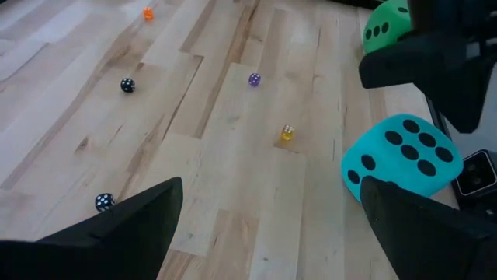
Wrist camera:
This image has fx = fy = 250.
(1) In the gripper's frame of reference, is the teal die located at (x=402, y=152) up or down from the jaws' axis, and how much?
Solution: 3.2 cm down
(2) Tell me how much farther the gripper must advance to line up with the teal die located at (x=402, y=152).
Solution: ~11.7 cm
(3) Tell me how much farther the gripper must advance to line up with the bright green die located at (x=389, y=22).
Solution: ~34.7 cm
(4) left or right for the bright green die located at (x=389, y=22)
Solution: right
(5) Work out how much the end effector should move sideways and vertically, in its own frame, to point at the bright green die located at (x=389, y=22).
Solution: 21.2 cm right; 9.9 cm up
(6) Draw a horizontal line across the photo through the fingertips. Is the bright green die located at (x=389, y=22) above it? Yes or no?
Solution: yes
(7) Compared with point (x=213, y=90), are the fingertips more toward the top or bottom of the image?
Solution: bottom
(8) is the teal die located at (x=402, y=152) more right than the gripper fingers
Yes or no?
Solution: yes
